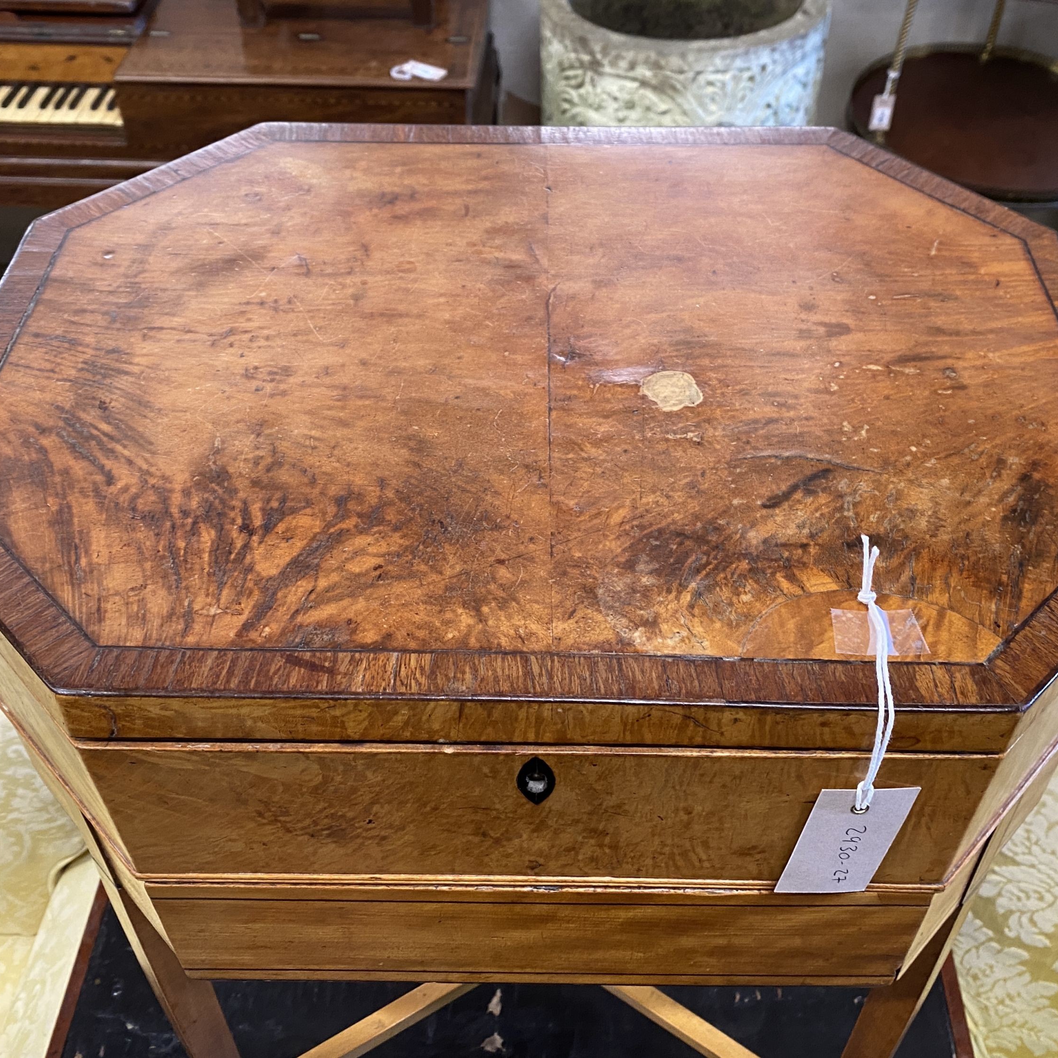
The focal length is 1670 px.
Find the distance between the paper price tag at (845, 842) and the camera. Report lengths in cm. Reply in plain English.
60.4 centimeters or so.
Where along the depth axis is the octagonal wooden box, counting from the camera (cm)? Reply in plain English.
60.8 centimeters or so.
Who's farther from the camera here, the spot at pixel (300, 295) or the table drawer at (492, 807)? Reply in plain English.
I'd go with the spot at pixel (300, 295).
The white string tie — depth (cm)? Reply in plain English.
It's about 56.0 centimeters away.
How far does the spot at pixel (215, 515) lie from the point of view of this shot (cm)? Reply in plain English.
Close to 61.5 centimeters.
Say how far the paper price tag at (845, 842) is from the white string tie at (881, 674). Report lengths in cm. Reply in plain English.
Roughly 7.9 centimeters in a straight line.
